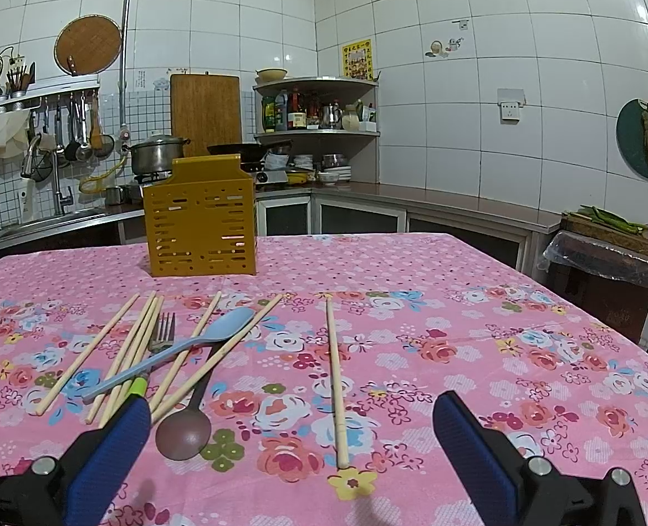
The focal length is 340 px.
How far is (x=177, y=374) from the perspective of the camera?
23.4cm

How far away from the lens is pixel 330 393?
0.743ft

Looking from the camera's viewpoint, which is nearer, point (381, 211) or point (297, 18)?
point (381, 211)

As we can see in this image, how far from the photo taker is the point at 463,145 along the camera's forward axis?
1584mm

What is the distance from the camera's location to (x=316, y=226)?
1660 millimetres

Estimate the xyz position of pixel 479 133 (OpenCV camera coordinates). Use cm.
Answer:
(78.5, -65.4, 149.8)

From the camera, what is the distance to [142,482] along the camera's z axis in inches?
5.31

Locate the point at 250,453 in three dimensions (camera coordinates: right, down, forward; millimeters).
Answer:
(-40, 107, 167)

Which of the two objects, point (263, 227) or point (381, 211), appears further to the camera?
point (263, 227)

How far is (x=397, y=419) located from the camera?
0.653 feet

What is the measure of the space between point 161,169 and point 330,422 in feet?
4.60

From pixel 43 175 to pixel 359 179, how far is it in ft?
5.99

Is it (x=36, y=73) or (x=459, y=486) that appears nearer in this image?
(x=459, y=486)

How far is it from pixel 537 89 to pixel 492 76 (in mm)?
244

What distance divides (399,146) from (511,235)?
1.08 metres

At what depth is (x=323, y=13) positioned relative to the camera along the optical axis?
200.0 centimetres

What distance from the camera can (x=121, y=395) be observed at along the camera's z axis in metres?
0.20
